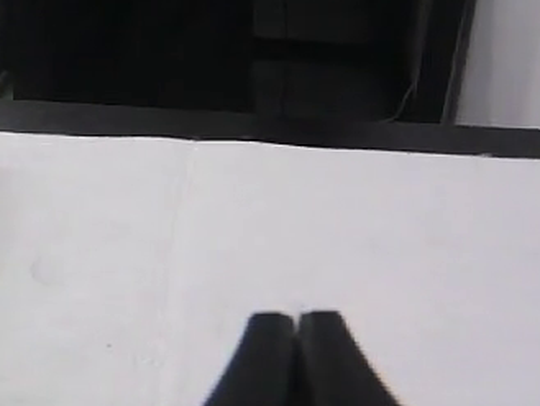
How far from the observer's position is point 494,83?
1268 mm

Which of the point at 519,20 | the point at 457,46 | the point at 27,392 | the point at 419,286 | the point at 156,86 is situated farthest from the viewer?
the point at 457,46

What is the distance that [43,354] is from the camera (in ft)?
1.435

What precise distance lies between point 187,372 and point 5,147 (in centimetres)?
26.8

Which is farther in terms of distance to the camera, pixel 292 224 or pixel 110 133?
pixel 110 133

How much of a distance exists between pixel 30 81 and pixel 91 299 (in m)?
0.970

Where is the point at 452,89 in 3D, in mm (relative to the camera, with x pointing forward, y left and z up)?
(1555, -358, 222)

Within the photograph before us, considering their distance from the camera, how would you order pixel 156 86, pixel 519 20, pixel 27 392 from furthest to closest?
pixel 156 86
pixel 519 20
pixel 27 392

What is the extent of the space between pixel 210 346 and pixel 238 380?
356 millimetres

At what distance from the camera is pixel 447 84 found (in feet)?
5.034

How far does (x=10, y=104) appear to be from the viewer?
0.661 metres

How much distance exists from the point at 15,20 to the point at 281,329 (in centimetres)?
131.4

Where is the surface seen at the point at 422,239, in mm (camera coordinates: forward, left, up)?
(531, -101, -24)

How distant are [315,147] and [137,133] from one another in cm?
14.1

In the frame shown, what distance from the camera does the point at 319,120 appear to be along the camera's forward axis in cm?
65.9

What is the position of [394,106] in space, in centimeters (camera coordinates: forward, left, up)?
(219.8, -34.5, 26.8)

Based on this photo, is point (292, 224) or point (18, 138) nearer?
point (292, 224)

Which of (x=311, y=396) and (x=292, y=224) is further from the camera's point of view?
(x=292, y=224)

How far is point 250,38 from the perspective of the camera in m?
1.347

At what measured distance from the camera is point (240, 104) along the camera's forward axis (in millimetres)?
1391

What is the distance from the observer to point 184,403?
0.412m

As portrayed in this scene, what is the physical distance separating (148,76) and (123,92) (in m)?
0.068

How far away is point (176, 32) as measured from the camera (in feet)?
4.161
